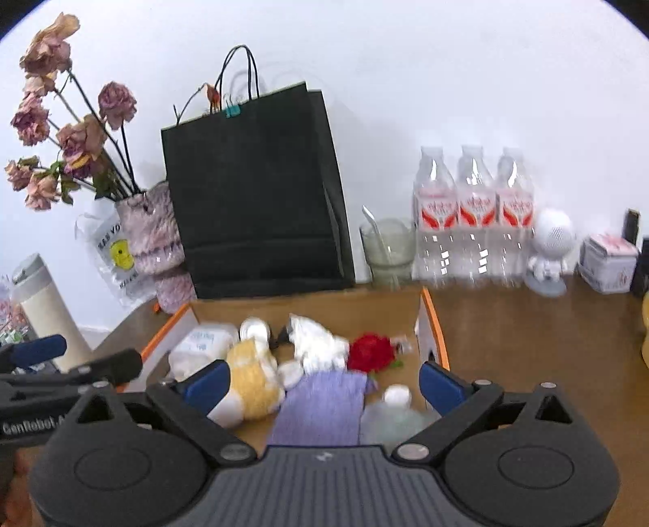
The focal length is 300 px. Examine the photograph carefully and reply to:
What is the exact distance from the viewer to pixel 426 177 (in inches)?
15.59

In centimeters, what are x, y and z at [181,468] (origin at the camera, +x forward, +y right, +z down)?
(4.7, -2.8, 3.4)

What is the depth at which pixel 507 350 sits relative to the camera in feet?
1.043

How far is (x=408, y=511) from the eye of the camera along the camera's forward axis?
39 millimetres

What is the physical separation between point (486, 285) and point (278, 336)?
1.112 feet

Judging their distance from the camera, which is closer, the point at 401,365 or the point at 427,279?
the point at 401,365

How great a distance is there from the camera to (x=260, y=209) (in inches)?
15.37

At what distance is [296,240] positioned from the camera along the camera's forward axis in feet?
1.307

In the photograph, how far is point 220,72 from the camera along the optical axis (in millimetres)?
379

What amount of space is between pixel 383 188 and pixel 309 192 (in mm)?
149

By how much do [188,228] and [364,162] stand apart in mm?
291

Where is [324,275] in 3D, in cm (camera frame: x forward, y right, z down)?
(41.3, -0.2, -2.4)

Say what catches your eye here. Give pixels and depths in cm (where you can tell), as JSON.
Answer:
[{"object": "purple cloth", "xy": [322, 405], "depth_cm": 28.2}, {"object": "tin", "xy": [609, 261]}, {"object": "glass cup", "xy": [387, 251]}, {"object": "water bottles", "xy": [474, 214]}]

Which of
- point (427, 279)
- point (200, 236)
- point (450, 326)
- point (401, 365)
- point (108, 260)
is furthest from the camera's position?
point (108, 260)

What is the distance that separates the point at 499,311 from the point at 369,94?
371mm

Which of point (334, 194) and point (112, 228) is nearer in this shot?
point (334, 194)

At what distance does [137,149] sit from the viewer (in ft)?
1.553

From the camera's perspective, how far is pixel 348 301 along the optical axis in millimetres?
363
